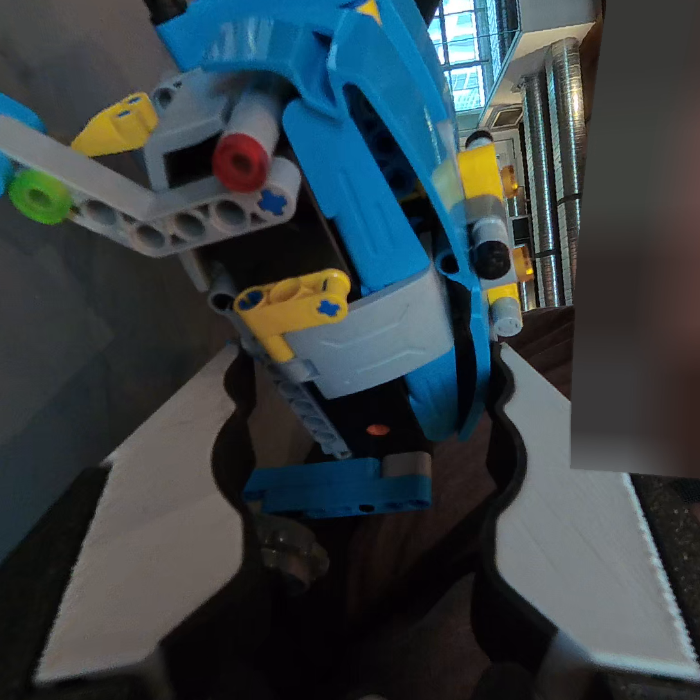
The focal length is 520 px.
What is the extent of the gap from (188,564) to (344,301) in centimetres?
5.2

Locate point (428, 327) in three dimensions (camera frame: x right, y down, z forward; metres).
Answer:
(0.017, -0.004, 0.109)

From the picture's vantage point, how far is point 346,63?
7.9cm

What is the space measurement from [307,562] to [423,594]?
0.169 m

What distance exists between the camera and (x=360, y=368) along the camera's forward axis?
0.379ft

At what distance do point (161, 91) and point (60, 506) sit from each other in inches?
2.86

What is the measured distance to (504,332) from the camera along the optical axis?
131mm

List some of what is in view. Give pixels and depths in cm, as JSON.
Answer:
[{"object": "blue brick-built model", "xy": [330, 189], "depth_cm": 9.1}, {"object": "red pin", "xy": [240, 162], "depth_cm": 8.0}, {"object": "grey holed beam", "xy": [136, 209], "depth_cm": 9.0}, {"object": "green bush", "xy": [39, 195], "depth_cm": 9.3}]

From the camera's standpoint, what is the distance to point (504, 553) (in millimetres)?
71

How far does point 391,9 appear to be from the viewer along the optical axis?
9.8 cm

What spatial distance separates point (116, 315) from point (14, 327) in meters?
0.042

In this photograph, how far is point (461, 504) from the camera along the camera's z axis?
341 millimetres

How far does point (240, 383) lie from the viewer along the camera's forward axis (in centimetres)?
11.9

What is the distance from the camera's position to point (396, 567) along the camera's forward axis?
308 mm

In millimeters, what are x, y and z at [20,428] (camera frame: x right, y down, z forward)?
(-69, 17, 114)
